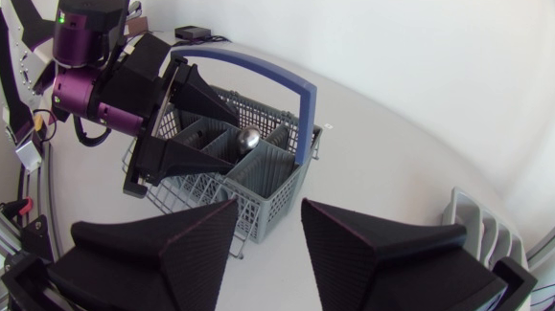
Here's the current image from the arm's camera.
The spot at pixel 209,109 lies at roughly 24cm from the camera.
The spot at pixel 417,152 lies at roughly 49cm from the camera.
The spot at pixel 271,273 lies at roughly 26cm from the camera.
The spot at pixel 375,119 lies at roughly 58cm from the camera.
The spot at pixel 362,130 lies at roughly 53cm from the camera.
The spot at pixel 308,258 lies at roughly 28cm from the camera.
Seen from the camera, the spot at pixel 185,86 lies at a depth of 21cm.
The Euclidean distance from the spot at pixel 375,119 to the spot at pixel 271,273 measures 50cm.
